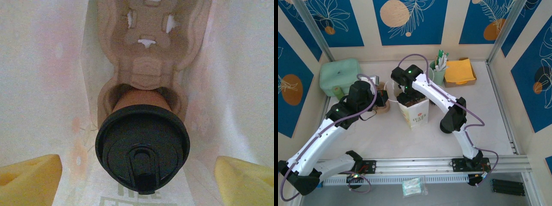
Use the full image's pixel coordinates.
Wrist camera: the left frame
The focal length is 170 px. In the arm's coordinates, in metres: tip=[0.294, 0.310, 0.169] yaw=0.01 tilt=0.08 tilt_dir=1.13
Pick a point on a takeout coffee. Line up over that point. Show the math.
Takeout coffee: at (141, 98)
Going straight down, the gripper lands at: (136, 121)
Gap right in the image ≈ 0.005 m
Gap up in the image ≈ 0.008 m
Image right, in the arm's axes = (cos(yaw), sin(yaw)) = (cos(0.01), sin(0.01)) = (1.000, 0.010)
Image up, in the arm's axes = (-sin(yaw), cos(yaw)) = (-0.010, 1.000)
Move = gap right · image right + gap up · image up = 0.005 · (1.000, 0.010) + 0.008 · (-0.010, 1.000) = (0.005, 0.008) m
Target = tip + move = (0.294, 0.310) + (0.005, 0.008) = (0.299, 0.318) m
Length of the move = √(0.005² + 0.008²) = 0.009 m
Already lined up (within 0.02 m)? 0.009 < 0.02, so yes
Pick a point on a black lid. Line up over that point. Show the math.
Black lid: at (142, 146)
Going straight down, the gripper lands at: (136, 121)
Gap right in the image ≈ 0.005 m
Gap up in the image ≈ -0.018 m
Image right, in the arm's axes = (cos(yaw), sin(yaw)) = (cos(0.01), sin(0.01)) = (1.000, 0.010)
Image up, in the arm's axes = (-sin(yaw), cos(yaw)) = (-0.010, 1.000)
Move = gap right · image right + gap up · image up = 0.005 · (1.000, 0.010) + (-0.018) · (-0.010, 1.000) = (0.005, -0.018) m
Target = tip + move = (0.294, 0.310) + (0.005, -0.018) = (0.299, 0.292) m
Length of the move = √(0.005² + (-0.018)²) = 0.019 m
Already lined up (within 0.02 m)? 0.019 < 0.02, so yes
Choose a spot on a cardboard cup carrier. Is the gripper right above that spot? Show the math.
Cardboard cup carrier: at (148, 64)
Going straight down, the gripper lands at: (136, 121)
Gap right in the image ≈ 0.013 m
Gap up in the image ≈ 0.036 m
Image right, in the arm's axes = (cos(yaw), sin(yaw)) = (cos(0.01), sin(0.01)) = (1.000, 0.010)
Image up, in the arm's axes = (-sin(yaw), cos(yaw)) = (-0.010, 1.000)
Move = gap right · image right + gap up · image up = 0.013 · (1.000, 0.010) + 0.036 · (-0.010, 1.000) = (0.013, 0.036) m
Target = tip + move = (0.294, 0.310) + (0.013, 0.036) = (0.307, 0.346) m
Length of the move = √(0.013² + 0.036²) = 0.038 m
Lined up (within 0.02 m)? 0.038 ≥ 0.02, so no
